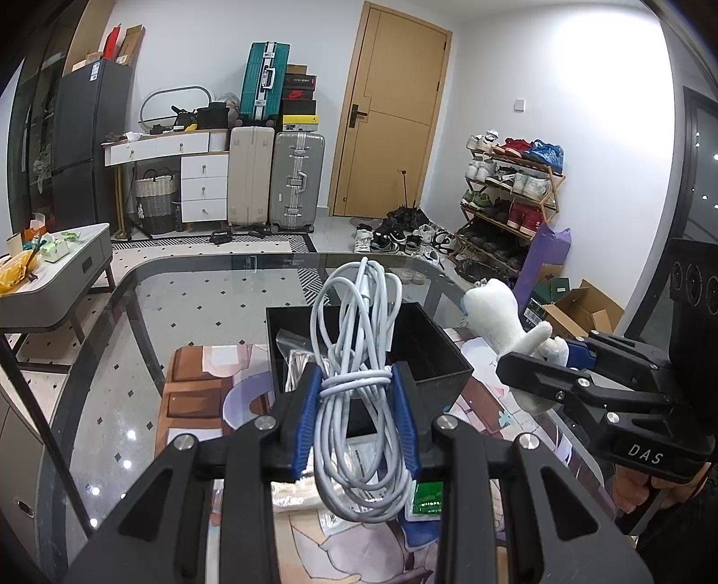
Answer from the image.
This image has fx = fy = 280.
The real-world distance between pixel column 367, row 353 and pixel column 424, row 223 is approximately 2.49 m.
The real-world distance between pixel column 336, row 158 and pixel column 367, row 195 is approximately 0.47 m.
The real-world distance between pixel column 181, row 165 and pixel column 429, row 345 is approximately 1.94 m.
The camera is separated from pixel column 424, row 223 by 2.42 m.
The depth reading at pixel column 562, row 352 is 0.12 m.
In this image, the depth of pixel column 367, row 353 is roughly 0.12 m.
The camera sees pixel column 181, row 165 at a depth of 1.42 m.
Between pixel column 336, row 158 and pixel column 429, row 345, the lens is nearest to pixel column 429, row 345.
